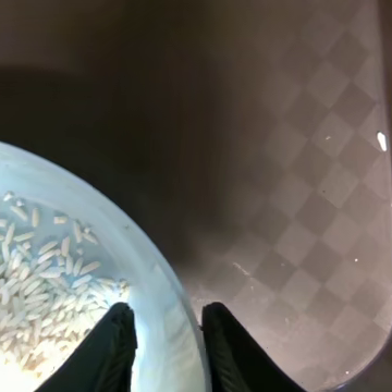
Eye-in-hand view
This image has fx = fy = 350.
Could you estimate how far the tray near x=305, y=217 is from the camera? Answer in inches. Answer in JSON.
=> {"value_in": 5.0}
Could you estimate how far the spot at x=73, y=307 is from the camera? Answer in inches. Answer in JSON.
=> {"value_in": 4.2}
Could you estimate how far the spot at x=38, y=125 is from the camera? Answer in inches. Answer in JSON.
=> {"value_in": 4.2}
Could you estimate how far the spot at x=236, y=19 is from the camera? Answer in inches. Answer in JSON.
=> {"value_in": 4.6}
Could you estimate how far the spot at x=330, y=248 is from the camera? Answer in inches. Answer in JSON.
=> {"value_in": 5.1}
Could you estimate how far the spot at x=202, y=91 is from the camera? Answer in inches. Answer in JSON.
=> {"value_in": 4.6}
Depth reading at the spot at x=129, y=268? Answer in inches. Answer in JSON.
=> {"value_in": 4.3}
